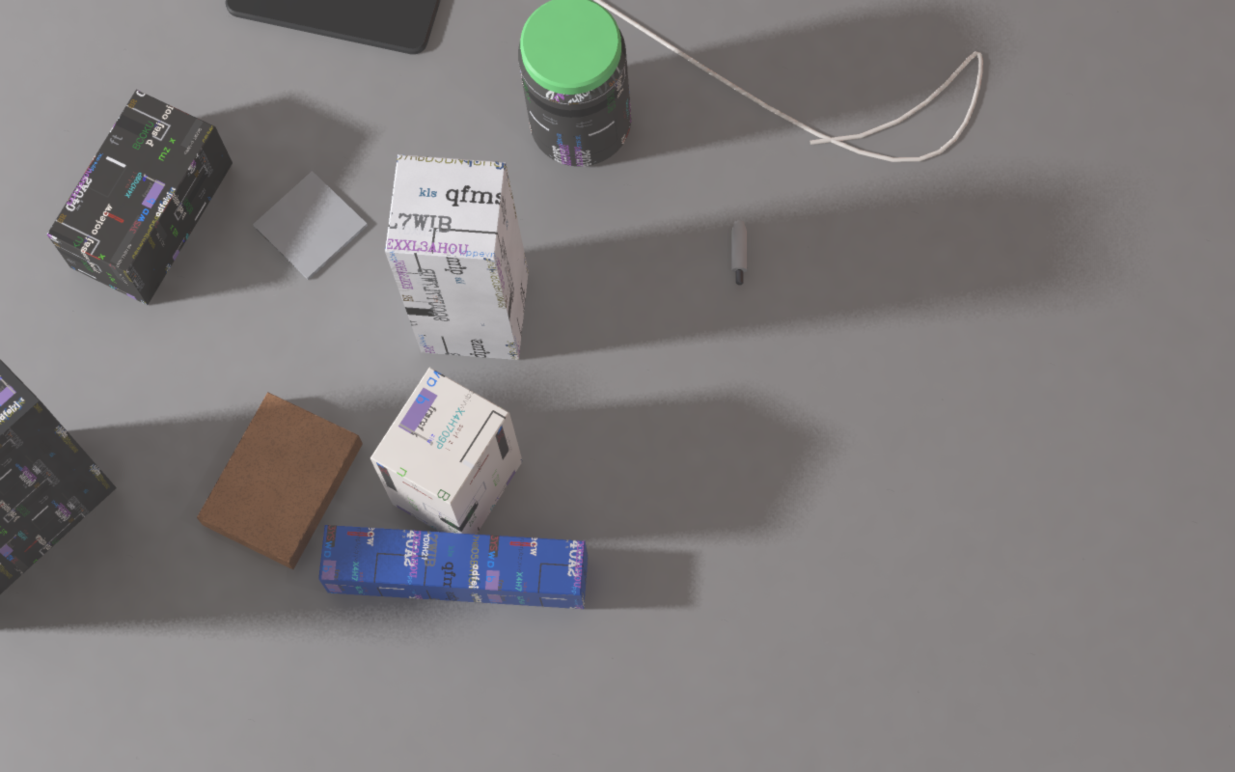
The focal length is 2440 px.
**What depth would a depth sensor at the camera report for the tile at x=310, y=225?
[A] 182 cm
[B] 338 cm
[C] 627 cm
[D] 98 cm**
A

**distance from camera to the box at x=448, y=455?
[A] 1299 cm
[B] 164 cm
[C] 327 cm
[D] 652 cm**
B

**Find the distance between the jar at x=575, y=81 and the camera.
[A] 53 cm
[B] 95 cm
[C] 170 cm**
C

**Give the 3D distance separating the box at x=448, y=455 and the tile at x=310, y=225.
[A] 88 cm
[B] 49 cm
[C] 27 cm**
C

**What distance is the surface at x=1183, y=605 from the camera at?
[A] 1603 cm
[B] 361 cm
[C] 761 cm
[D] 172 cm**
D

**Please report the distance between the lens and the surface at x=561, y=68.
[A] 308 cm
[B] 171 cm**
B

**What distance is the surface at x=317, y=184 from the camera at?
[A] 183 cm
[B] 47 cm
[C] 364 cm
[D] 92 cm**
A

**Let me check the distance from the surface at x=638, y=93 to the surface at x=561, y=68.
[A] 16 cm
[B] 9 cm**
A

